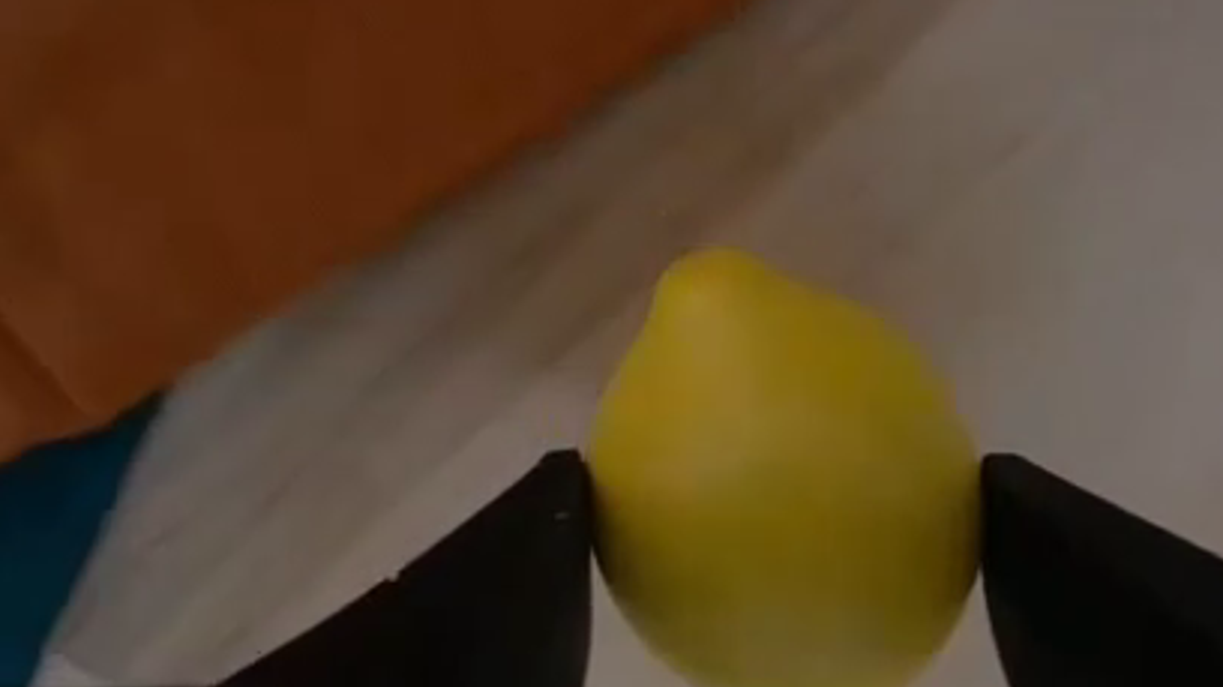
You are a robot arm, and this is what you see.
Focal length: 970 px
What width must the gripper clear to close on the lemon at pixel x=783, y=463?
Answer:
Approximately 0.04 meters.
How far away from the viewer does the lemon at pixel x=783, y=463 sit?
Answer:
It's about 0.09 meters away.
